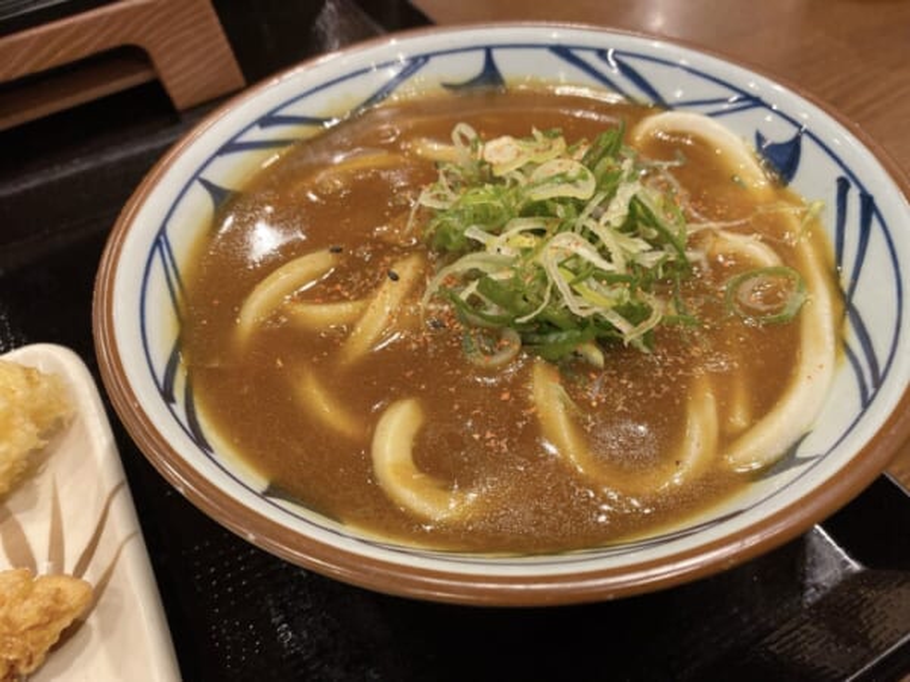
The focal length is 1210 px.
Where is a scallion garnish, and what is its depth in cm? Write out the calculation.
Pixel: (555, 243)
Opposite edges: (422, 194), (677, 288)
Apparent size = √((677 − 422)² + (288 − 194)²) = 272 px
Physical size ≈ 6.7 cm
Distance from the camera = focal length × physical size ÷ apparent size = 1210 × 6.7 ÷ 272 = 29.8 cm
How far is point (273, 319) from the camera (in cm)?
30.1
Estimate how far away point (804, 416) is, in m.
0.267
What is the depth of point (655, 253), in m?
0.297
